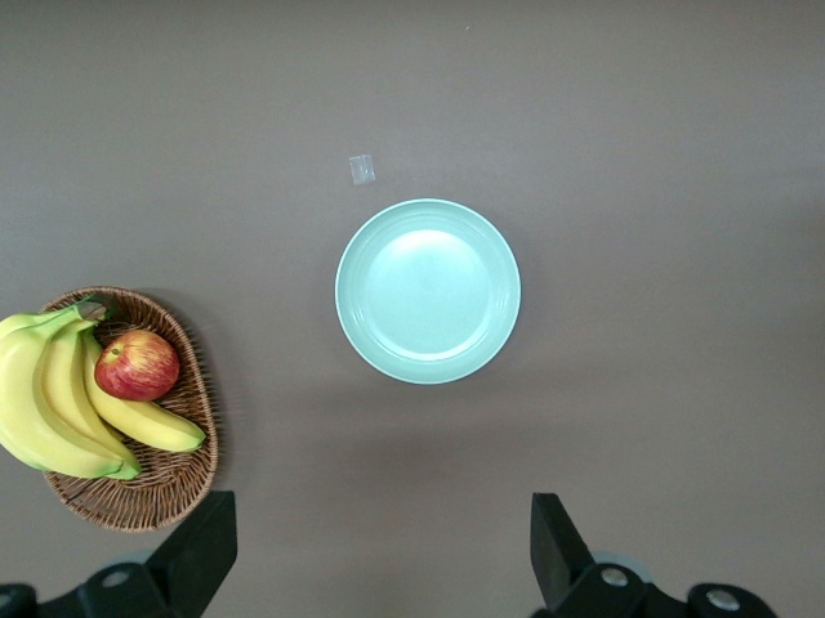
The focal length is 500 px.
If the end effector travels 29 inches straight along where it's pointed, does it stop short of the pale mint-green plate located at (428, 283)? Answer yes or no.
=> no
How far is the small pale scrap in front of your fingers, counting only the gripper's forward direction (inches)?
=> 15.8 inches
Does the hand's line of travel pass the pale mint-green plate at a distance of 1 inch or less? Answer yes or no.
=> no
In the wrist view, how should the gripper be shifted to sit in line with the small pale scrap (inches)?
=> 1.9 inches to the left and 7.3 inches up
